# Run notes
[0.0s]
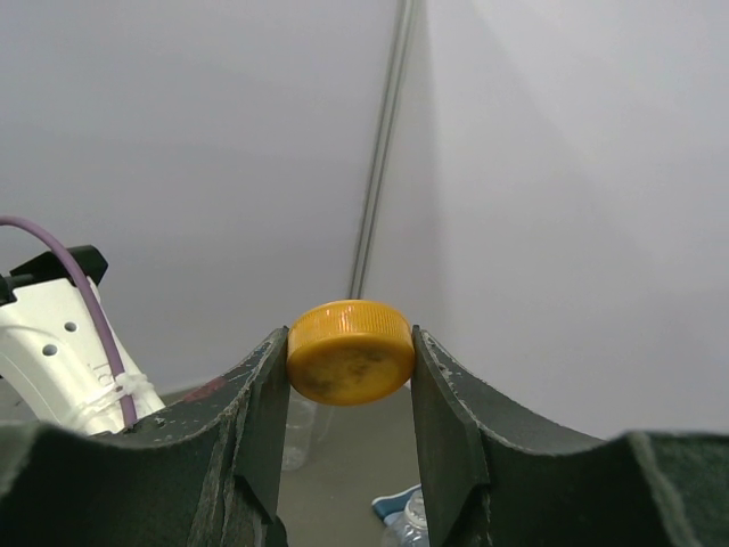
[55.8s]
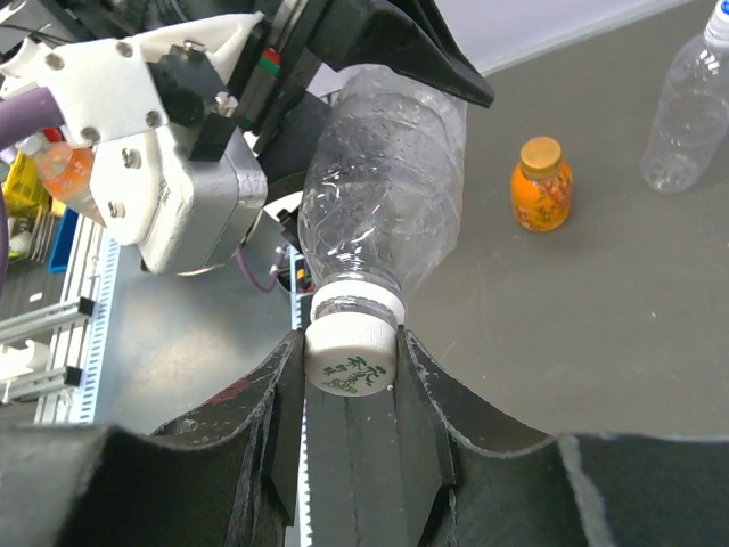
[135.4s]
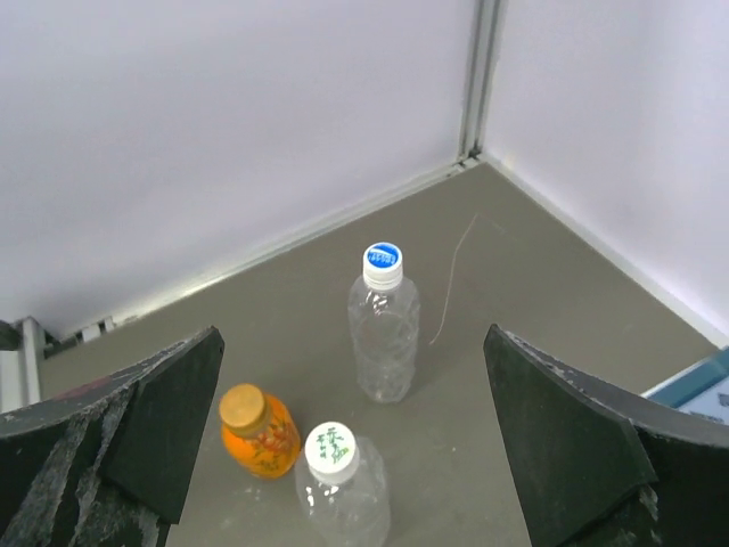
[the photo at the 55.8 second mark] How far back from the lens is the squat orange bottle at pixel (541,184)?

0.461 m or so.

